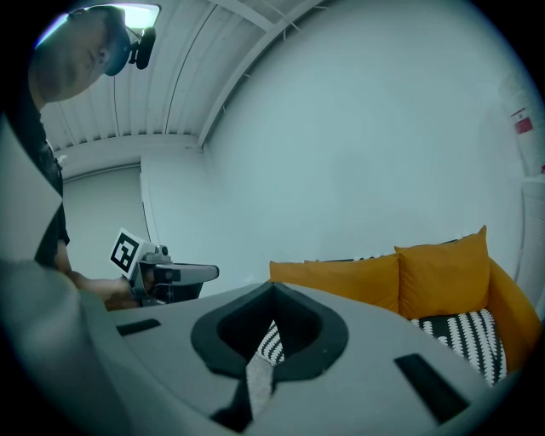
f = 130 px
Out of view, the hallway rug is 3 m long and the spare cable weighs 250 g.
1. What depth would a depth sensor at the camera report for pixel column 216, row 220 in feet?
Roughly 6.1 ft.
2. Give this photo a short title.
Handheld Gripper Near a Couch
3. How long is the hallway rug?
3 m
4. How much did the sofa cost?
Can't tell from the photo.
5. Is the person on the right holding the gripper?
No, the person is on the left.
